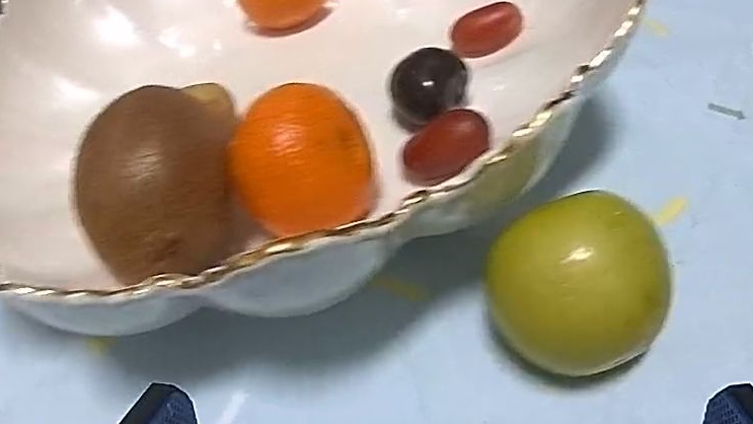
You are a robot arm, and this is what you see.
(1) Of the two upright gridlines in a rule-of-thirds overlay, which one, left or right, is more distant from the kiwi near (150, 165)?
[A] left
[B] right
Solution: [B]
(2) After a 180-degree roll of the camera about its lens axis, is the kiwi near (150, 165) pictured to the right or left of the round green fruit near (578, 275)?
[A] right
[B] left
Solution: [A]
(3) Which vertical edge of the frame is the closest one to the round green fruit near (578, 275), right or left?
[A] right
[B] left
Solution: [A]
